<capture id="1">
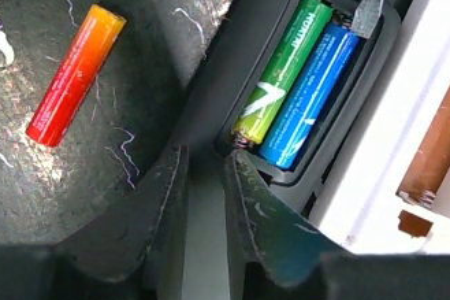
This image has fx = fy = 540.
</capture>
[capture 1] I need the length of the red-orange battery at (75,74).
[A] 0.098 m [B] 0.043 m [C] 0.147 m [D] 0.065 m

B

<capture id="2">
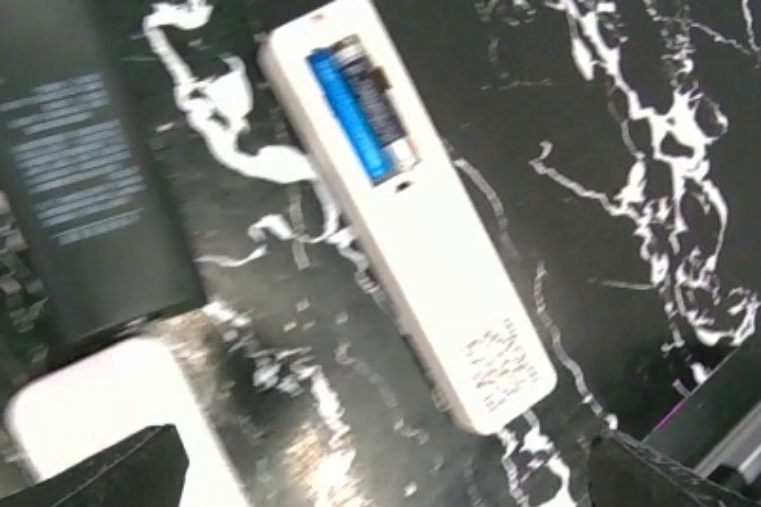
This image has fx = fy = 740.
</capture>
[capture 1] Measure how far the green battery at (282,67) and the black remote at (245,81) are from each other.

0.011 m

